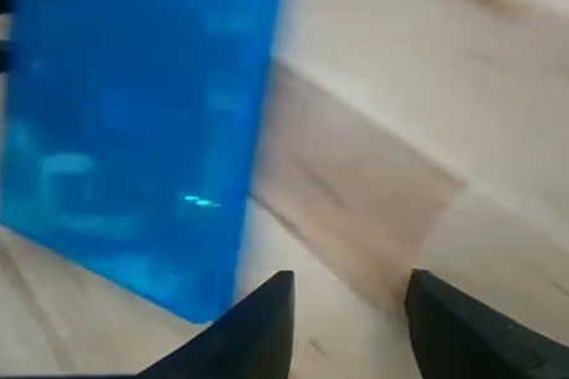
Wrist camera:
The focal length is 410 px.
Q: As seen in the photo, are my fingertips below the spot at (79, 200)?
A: Yes.
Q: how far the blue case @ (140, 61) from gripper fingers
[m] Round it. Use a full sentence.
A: The separation between the fingertips and the blue case measures 0.13 meters.
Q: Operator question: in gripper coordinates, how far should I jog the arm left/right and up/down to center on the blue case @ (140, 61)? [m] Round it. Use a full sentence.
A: In gripper coordinates, pointing the fingers straight at the blue case @ (140, 61) calls for a shift of 0.08 meters left and 0.06 meters up.
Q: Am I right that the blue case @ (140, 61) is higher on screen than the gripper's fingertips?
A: Yes.
